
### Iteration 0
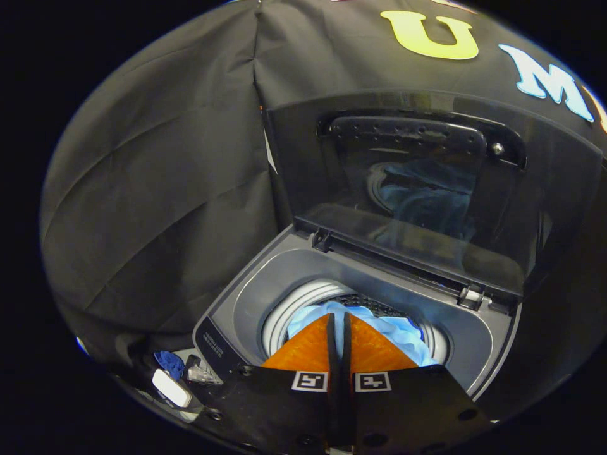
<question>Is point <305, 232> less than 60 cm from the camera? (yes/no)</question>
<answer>yes</answer>
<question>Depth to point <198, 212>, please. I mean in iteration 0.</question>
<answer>approximately 61.6 cm</answer>
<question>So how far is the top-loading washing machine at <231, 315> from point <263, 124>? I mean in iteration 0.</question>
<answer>approximately 65.1 cm</answer>

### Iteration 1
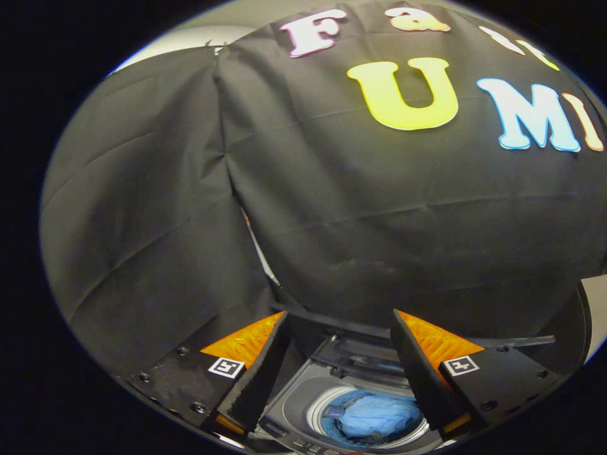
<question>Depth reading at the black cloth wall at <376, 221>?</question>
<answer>approximately 63.9 cm</answer>

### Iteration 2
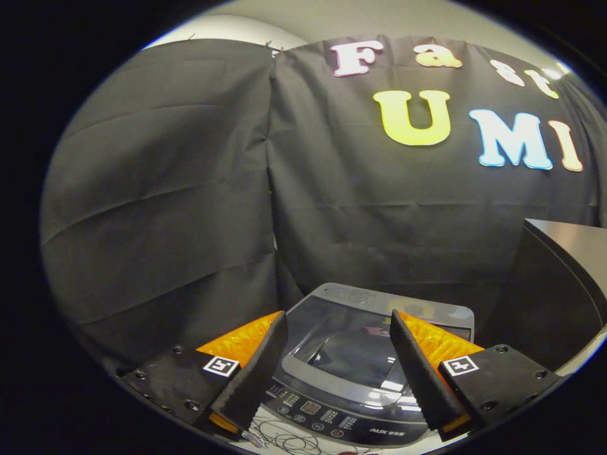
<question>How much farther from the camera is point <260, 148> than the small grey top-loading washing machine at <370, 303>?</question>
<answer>approximately 41.2 cm</answer>
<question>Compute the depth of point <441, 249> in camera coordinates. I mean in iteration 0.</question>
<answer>approximately 20.2 cm</answer>
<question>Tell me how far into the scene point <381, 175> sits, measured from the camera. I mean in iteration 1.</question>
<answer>approximately 58.0 cm</answer>
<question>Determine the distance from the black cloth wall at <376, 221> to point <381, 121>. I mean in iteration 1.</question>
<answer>approximately 37.1 cm</answer>
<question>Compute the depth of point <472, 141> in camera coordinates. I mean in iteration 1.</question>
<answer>approximately 40.9 cm</answer>
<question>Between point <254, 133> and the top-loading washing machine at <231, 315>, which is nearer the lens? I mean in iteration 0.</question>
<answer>the top-loading washing machine at <231, 315></answer>
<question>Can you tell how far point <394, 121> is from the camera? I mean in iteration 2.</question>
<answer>approximately 68.9 cm</answer>
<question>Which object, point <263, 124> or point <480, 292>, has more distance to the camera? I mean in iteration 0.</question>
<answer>point <263, 124></answer>
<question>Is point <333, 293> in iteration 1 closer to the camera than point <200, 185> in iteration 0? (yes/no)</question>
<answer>no</answer>
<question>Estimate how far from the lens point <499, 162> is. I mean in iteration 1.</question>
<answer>approximately 38.2 cm</answer>
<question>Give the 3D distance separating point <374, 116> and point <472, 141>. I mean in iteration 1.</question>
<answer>approximately 31.8 cm</answer>
